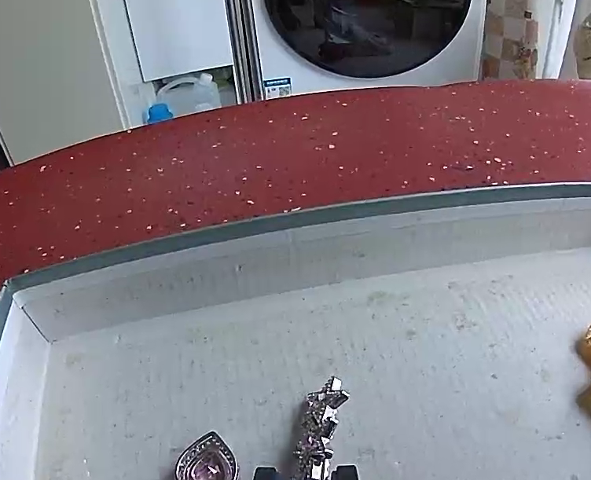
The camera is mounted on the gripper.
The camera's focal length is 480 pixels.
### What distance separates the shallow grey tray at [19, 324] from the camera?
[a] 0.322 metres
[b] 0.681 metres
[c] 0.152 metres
c

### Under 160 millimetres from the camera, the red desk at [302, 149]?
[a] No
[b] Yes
a

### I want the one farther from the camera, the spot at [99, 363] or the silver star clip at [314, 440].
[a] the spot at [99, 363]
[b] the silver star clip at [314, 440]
a

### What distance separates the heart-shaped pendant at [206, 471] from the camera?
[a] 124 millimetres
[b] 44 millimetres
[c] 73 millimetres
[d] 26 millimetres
a

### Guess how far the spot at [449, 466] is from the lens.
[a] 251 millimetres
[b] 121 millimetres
b

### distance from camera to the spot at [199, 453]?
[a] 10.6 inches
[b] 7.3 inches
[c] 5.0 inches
c

